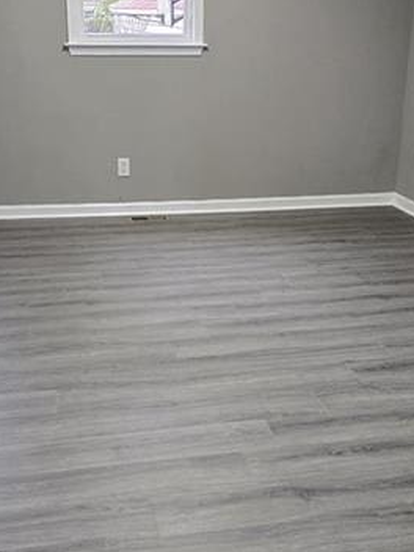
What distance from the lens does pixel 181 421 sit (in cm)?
269

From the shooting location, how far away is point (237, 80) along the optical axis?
5257 mm

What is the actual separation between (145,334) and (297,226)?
6.69ft

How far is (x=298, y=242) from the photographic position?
15.8 feet

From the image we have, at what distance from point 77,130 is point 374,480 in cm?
346

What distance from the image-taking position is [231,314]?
3653 mm

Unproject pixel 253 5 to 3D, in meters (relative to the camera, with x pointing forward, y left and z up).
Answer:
(5.14, -0.30, 1.79)

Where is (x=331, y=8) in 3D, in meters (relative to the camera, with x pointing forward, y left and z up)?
(5.26, -0.84, 1.81)

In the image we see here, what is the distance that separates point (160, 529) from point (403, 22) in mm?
4368

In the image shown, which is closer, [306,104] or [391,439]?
[391,439]

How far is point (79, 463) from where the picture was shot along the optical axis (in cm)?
244

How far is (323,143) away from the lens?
5512 mm

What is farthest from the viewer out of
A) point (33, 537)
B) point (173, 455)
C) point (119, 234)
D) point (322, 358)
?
point (119, 234)

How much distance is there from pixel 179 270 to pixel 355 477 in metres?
2.07

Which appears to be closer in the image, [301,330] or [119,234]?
[301,330]

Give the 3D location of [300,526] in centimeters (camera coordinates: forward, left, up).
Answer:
(216, -26, -71)

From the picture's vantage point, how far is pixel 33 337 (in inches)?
132

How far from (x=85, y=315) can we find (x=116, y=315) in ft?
0.49

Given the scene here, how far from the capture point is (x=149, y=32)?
16.9 ft

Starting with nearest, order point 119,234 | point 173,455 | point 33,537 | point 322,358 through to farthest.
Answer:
point 33,537
point 173,455
point 322,358
point 119,234

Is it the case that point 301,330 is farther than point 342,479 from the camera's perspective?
Yes

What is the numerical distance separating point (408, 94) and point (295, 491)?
3.92 metres

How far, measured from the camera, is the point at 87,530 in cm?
212
